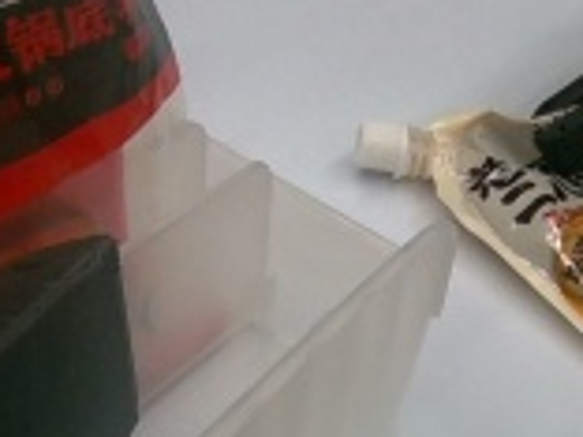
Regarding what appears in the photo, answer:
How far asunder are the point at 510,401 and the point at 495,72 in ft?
0.590

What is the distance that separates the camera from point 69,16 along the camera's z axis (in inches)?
6.54

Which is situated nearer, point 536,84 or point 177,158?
point 177,158

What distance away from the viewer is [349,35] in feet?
1.253

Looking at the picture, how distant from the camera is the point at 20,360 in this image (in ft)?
0.262

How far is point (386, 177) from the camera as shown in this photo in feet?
1.009

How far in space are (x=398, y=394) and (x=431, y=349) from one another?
0.170ft

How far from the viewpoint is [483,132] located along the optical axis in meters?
0.314

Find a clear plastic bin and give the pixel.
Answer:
(282, 341)

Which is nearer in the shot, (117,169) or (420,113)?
(117,169)

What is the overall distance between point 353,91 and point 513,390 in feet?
0.523

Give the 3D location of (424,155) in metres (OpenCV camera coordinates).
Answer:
(0.049, -0.023, 0.296)

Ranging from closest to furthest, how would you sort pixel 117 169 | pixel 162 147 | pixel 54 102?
pixel 54 102 → pixel 117 169 → pixel 162 147

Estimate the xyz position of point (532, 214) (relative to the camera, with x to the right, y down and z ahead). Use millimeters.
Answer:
(83, -2, 271)

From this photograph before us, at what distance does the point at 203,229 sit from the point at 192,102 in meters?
0.142

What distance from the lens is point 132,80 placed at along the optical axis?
0.184 meters

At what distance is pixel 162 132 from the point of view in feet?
0.681

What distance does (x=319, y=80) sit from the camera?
1.162 ft
